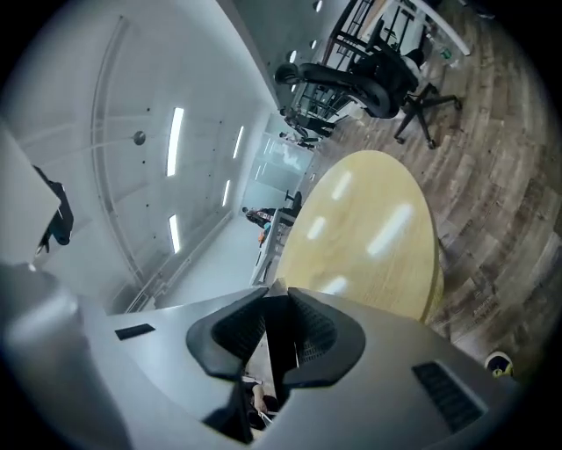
the spot at pixel (x=346, y=127) depth (from camera): 242 cm
the spot at pixel (x=234, y=213) camera range: 672 cm
farther from camera (the spot at pixel (x=351, y=140) vs the spot at pixel (x=254, y=100)): the spot at pixel (x=254, y=100)
depth reading for the spot at pixel (x=212, y=245): 521 cm
the spot at pixel (x=351, y=140) to the spot at pixel (x=346, y=127) dist: 78 cm
the spot at pixel (x=296, y=177) range from camera: 576 cm
3D distance between the spot at pixel (x=296, y=177) and the spot at pixel (x=254, y=100): 379 cm
